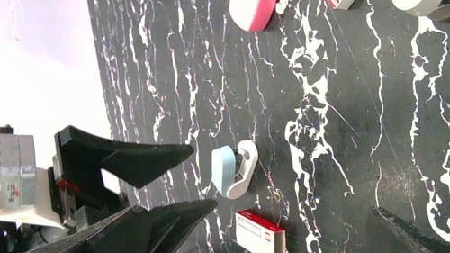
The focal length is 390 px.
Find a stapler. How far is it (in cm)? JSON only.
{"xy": [235, 162], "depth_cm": 39.0}
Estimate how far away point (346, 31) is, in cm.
28.5
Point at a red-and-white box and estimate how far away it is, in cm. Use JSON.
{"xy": [261, 236], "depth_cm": 39.8}
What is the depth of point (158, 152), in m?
0.39
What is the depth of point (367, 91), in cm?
28.0
